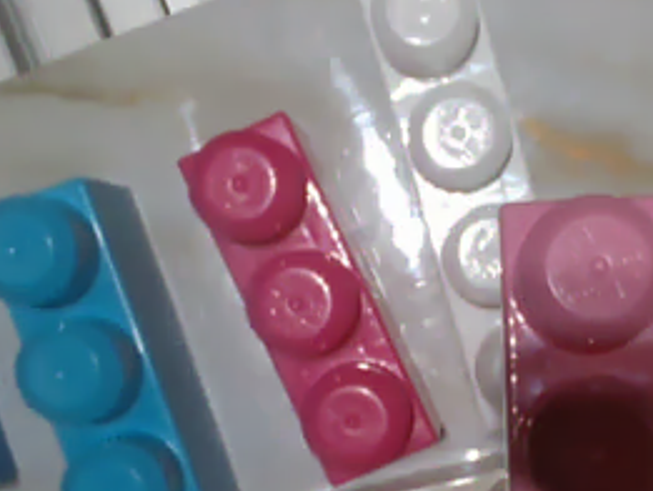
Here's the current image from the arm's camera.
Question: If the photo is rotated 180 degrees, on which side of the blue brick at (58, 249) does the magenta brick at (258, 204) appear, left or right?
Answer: left

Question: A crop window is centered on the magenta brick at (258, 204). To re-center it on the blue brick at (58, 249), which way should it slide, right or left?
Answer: left

